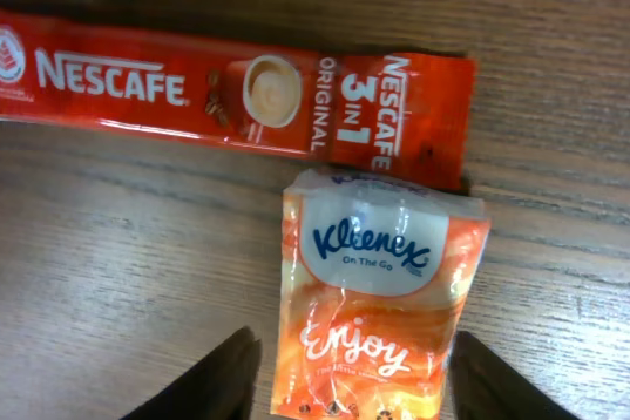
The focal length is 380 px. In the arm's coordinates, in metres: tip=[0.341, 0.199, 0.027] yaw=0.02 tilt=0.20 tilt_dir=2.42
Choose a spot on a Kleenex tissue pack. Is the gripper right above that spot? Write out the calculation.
Kleenex tissue pack: pixel (385, 310)
Where the gripper would land: (356, 331)
Error right in the picture ≈ 0.007 m
Error up in the picture ≈ 0.007 m
Picture right, in the arm's axes = (cos(yaw), sin(yaw)) = (cos(0.02), sin(0.02)) = (1.000, 0.020)
Picture up, in the arm's axes = (-sin(yaw), cos(yaw)) = (-0.020, 1.000)
Move = error right × picture right + error up × picture up = 0.007 × (1.000, 0.020) + 0.007 × (-0.020, 1.000) = (0.007, 0.007) m
New position = tip + move = (0.341, 0.199) + (0.007, 0.007) = (0.348, 0.206) m
Distance to move = √(0.007² + 0.007²) = 0.010 m
Lined up (within 0.02 m)? 0.010 < 0.02, so yes
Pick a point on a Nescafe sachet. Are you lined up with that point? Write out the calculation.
Nescafe sachet: pixel (228, 87)
Where the gripper would land: (356, 331)
Error right in the picture ≈ -0.040 m
Error up in the picture ≈ 0.063 m
Picture right, in the arm's axes = (cos(yaw), sin(yaw)) = (cos(0.02), sin(0.02)) = (1.000, 0.020)
Picture up, in the arm's axes = (-sin(yaw), cos(yaw)) = (-0.020, 1.000)
Move = error right × picture right + error up × picture up = -0.040 × (1.000, 0.020) + 0.063 × (-0.020, 1.000) = (-0.041, 0.062) m
New position = tip + move = (0.341, 0.199) + (-0.041, 0.062) = (0.300, 0.261) m
Distance to move = √((-0.041)² + 0.062²) = 0.074 m
Lined up (within 0.02 m)? 0.074 ≥ 0.02, so no
